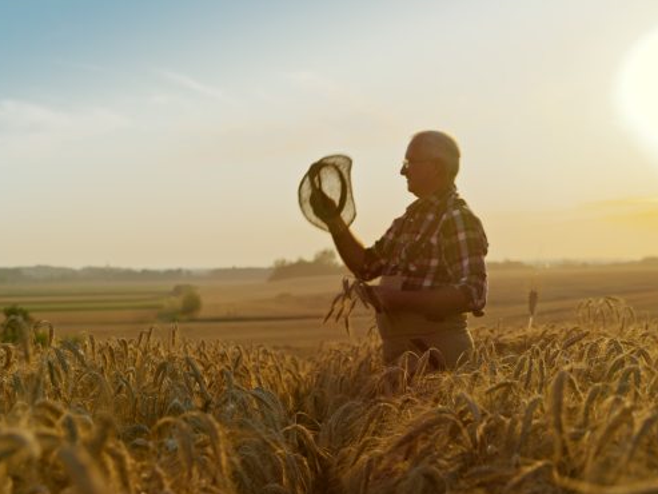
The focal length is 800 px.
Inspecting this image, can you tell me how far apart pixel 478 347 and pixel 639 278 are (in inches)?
1909

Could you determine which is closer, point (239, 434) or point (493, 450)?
point (493, 450)

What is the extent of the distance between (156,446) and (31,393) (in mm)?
454

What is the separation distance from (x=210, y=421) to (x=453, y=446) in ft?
3.47

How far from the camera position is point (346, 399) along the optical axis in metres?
5.08

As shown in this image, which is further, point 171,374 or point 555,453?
point 171,374

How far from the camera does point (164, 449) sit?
8.38ft

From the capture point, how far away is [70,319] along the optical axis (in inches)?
2003

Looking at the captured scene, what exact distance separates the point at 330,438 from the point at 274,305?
141ft

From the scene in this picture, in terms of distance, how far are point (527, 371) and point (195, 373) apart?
145 centimetres

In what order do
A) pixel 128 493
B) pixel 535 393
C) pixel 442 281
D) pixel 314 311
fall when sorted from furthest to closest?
1. pixel 314 311
2. pixel 442 281
3. pixel 535 393
4. pixel 128 493

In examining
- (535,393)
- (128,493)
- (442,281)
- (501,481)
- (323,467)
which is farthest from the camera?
(442,281)

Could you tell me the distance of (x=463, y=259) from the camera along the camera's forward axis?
17.6ft

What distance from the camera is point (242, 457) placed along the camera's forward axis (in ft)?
10.3

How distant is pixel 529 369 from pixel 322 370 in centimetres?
298

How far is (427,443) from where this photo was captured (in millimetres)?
2812

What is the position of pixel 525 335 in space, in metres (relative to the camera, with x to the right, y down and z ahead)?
(1.67, 0.76, 6.86)

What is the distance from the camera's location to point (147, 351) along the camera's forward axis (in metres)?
5.40

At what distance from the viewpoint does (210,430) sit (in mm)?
2132

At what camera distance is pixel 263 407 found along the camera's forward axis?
3774 mm

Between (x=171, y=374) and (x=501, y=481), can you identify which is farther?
(x=171, y=374)

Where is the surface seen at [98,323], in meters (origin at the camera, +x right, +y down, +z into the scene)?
(-12.87, 4.28, 43.83)

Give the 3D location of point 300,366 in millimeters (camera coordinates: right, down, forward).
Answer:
(-269, 1143, 7610)
